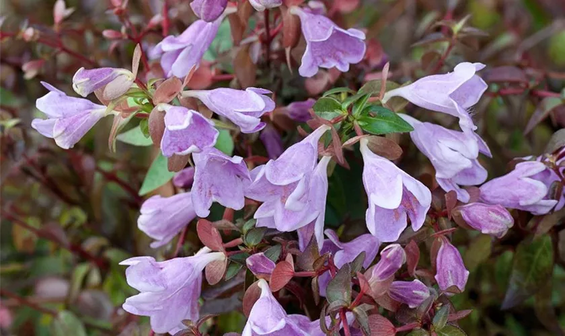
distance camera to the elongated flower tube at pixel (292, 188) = 35.5 cm
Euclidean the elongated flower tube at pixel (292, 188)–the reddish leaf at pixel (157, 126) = 5.6 cm
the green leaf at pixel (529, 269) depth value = 43.9 cm
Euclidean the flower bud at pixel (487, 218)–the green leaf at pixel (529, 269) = 8.2 cm
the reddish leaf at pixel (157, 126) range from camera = 34.8 cm
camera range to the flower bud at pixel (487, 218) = 36.9 cm
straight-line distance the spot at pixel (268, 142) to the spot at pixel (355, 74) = 6.8 cm
